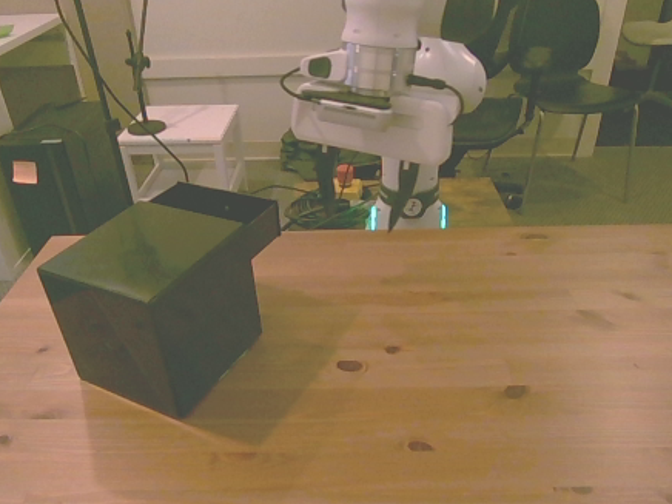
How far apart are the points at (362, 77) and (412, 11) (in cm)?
8.4
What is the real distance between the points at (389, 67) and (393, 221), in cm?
19.0
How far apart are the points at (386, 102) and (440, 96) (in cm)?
6.1
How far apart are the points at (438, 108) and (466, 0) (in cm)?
13.3
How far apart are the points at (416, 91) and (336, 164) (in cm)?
14.3
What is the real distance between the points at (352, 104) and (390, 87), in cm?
5.9
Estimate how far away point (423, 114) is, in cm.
67.6
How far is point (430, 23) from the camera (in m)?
0.711
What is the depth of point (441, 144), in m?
0.680
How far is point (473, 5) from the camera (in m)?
0.684
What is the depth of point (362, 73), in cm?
66.4
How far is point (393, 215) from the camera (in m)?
0.749
